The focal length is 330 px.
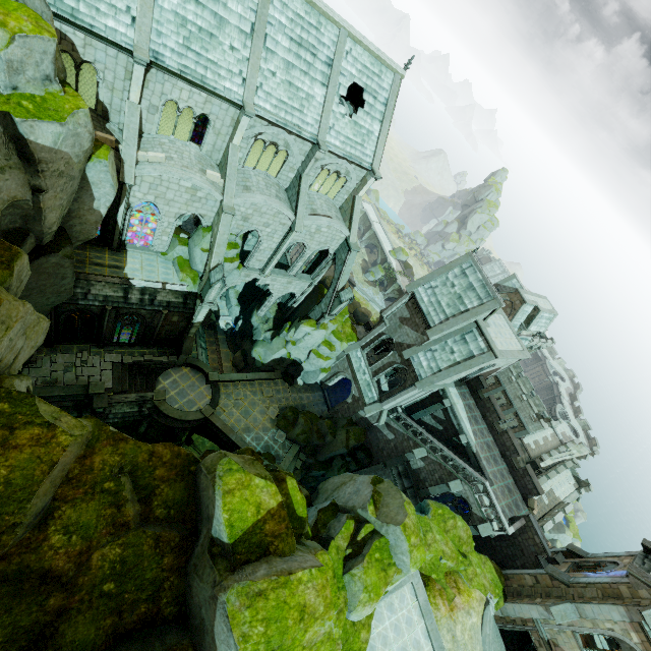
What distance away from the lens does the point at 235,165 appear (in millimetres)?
22297

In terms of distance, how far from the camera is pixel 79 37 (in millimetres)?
16125

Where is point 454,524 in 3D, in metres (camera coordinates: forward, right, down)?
(23.03, 9.10, 14.07)

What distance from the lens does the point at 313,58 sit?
22391 millimetres

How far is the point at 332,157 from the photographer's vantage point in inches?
1029

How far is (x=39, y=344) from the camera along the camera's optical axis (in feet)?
42.5

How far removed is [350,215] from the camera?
29.7 metres

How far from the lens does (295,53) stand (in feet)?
70.9

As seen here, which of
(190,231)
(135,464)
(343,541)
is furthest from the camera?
(190,231)

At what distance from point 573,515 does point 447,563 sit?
209 ft

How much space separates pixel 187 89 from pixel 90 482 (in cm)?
2100

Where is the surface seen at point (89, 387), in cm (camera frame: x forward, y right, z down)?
(2373, -1724, 449)

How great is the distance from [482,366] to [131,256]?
29.6 m

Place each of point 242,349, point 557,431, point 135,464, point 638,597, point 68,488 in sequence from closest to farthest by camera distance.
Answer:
point 68,488, point 135,464, point 638,597, point 242,349, point 557,431

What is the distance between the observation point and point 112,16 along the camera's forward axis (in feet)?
53.3

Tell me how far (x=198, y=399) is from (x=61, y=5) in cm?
2643

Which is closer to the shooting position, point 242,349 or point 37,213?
point 37,213

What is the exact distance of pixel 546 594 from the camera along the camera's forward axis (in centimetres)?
2156

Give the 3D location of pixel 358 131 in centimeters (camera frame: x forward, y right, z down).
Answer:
(2619, 266, -1559)

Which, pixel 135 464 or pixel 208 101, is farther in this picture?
pixel 208 101

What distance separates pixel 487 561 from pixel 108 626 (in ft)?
81.0

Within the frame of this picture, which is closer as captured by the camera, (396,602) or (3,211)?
(3,211)

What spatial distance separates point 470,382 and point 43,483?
3228 centimetres
